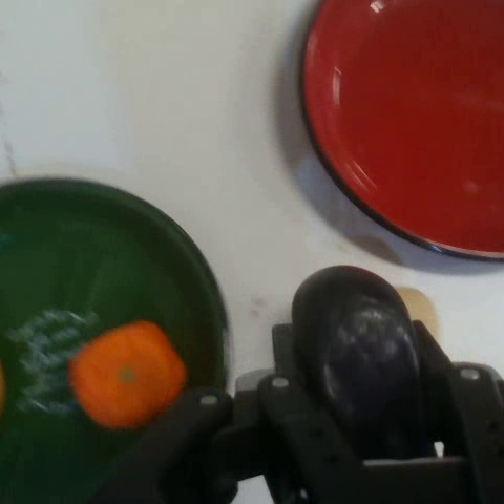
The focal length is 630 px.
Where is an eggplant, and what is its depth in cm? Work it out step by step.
Position in the image: (360, 362)
Edges: (300, 372), (419, 355)
Size in the image = sqrt((419 - 300)**2 + (372 - 355)**2) = 120 px
Actual size ~ 2.8 cm
Depth = focal length * actual size / size in the image = 630 * 2.8 / 120 = 14.7 cm
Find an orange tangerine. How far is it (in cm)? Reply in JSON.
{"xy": [127, 373], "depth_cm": 34.4}
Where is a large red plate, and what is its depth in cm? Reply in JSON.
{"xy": [444, 117], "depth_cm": 42.9}
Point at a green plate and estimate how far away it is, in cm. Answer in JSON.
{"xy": [15, 232], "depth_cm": 40.1}
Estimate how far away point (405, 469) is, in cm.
10.9
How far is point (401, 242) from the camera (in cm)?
41.6
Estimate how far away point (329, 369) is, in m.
0.147
